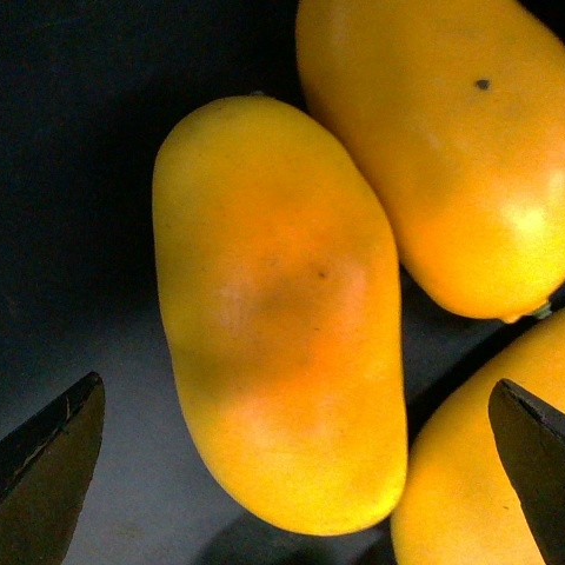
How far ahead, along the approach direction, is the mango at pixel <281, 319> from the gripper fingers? 9 millimeters
